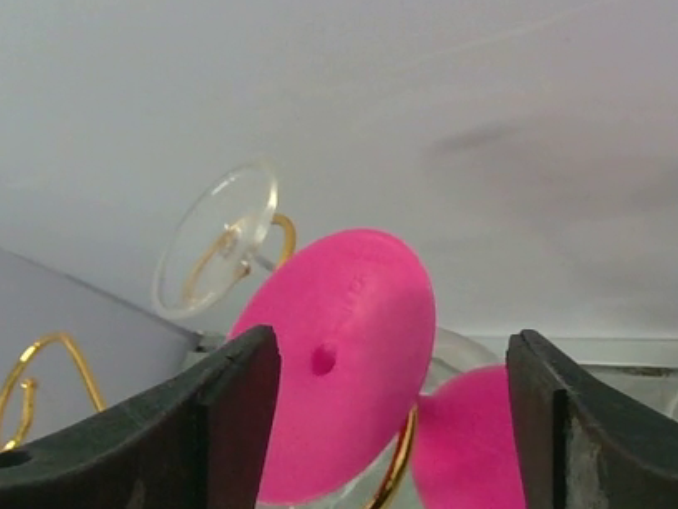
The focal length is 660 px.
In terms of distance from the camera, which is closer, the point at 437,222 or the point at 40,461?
the point at 40,461

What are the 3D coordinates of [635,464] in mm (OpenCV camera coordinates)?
(33, 23, 68)

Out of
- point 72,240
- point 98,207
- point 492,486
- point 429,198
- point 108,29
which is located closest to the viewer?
point 492,486

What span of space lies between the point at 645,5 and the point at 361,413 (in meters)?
0.172

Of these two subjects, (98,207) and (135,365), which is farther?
(135,365)

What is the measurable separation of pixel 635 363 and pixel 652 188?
0.199m

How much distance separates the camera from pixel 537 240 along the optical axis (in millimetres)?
395

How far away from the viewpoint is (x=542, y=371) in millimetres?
113

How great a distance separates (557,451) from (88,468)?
0.225 feet

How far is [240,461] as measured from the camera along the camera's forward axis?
0.116 meters

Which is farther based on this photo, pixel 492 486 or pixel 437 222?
pixel 437 222

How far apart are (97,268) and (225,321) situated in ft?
0.507

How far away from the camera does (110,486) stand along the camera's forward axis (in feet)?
0.219

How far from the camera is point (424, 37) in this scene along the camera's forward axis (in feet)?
0.875

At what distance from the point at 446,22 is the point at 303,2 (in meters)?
0.060

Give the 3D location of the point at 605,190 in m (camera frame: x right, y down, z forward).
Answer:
(0.137, -0.033, 0.323)

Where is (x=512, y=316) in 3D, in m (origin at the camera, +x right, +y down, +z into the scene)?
(0.142, 0.051, 0.521)

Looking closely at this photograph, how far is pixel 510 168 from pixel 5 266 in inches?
24.91

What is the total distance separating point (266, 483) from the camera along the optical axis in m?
0.160

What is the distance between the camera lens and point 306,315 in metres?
0.184

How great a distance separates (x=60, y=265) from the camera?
782mm

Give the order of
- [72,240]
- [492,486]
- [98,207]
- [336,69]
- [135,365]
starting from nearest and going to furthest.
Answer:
[492,486] → [336,69] → [98,207] → [72,240] → [135,365]

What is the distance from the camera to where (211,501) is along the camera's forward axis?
0.099 meters
